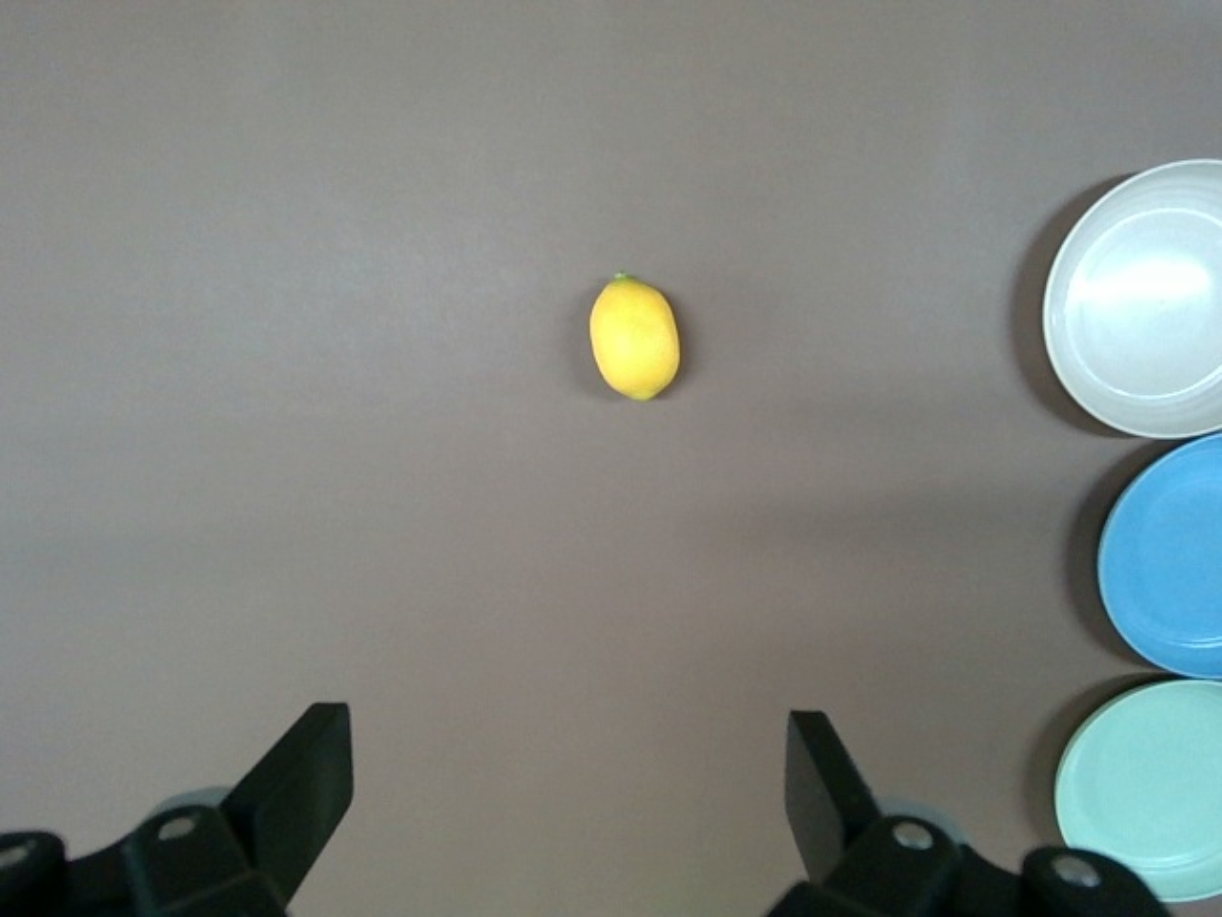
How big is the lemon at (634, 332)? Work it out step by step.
Actual size ≈ 8.5 cm
Opposite edges: (634, 279), (634, 398)
Size in pixels = 398 − 279 = 119 px
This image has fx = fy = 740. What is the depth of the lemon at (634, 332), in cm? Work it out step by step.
Depth = focal length × actual size / size in pixels = 740 × 8.5 / 119 = 52.9 cm
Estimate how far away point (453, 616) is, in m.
0.619
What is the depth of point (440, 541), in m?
0.608
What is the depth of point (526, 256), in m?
0.567
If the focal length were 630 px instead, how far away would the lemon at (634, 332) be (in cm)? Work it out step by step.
Depth = focal length × actual size / size in pixels = 630 × 8.5 / 119 = 45.0 cm
